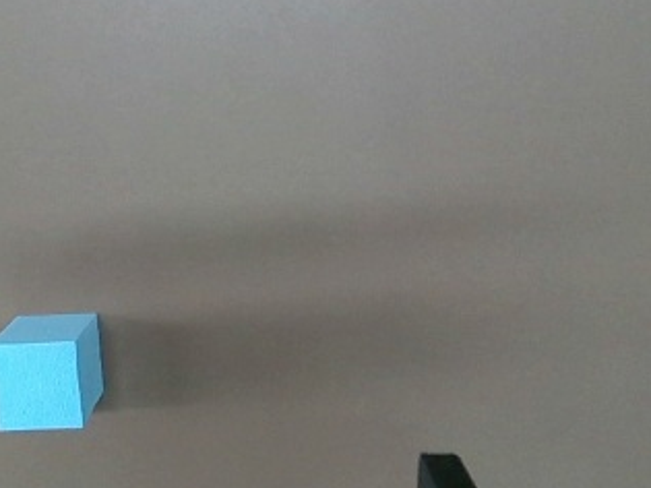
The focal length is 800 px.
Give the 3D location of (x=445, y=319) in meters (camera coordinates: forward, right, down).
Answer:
(0.589, 0.083, 0.052)

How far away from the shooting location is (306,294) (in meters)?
0.579

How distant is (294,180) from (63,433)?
0.257 meters

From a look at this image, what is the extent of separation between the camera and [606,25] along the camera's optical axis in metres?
0.546

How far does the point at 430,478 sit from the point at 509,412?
0.479 metres

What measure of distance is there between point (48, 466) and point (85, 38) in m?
0.321

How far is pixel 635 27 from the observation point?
0.547 metres

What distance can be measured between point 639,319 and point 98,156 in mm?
398

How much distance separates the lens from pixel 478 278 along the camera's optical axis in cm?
58.3

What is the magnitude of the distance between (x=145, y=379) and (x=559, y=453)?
1.003 ft

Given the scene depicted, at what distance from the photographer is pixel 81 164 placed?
1.793 ft

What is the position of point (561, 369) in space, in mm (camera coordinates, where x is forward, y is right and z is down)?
(603, 166, 87)

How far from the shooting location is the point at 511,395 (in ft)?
1.989

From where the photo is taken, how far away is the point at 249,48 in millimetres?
534

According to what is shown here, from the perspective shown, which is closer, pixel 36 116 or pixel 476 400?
pixel 36 116

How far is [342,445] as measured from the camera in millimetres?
609

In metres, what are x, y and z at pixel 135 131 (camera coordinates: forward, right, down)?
(0.543, -0.132, -0.078)

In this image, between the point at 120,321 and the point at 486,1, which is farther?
the point at 120,321

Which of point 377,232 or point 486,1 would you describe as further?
point 377,232

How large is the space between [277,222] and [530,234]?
0.576ft

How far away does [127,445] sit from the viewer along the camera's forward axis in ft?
1.971
